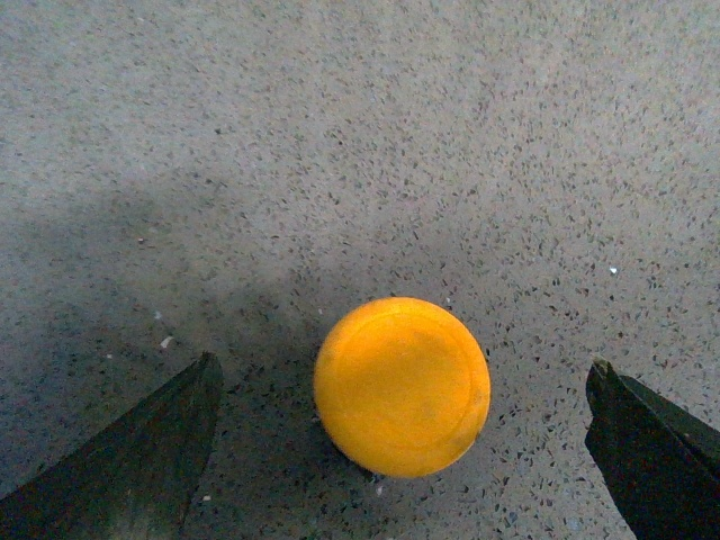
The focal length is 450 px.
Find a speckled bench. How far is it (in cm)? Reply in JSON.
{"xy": [338, 135], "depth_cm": 21.1}
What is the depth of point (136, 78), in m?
0.221
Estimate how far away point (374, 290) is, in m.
0.179
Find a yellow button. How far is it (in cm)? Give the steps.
Position in the image: (402, 386)
Opposite edges: (402, 297), (402, 477)
Span in the image = 477 - 297 = 180 px
Real span: about 3.7 cm
Distance from the camera = focal length * real span / span in the image = 450 * 3.7 / 180 = 9.2 cm
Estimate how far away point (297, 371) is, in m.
0.165
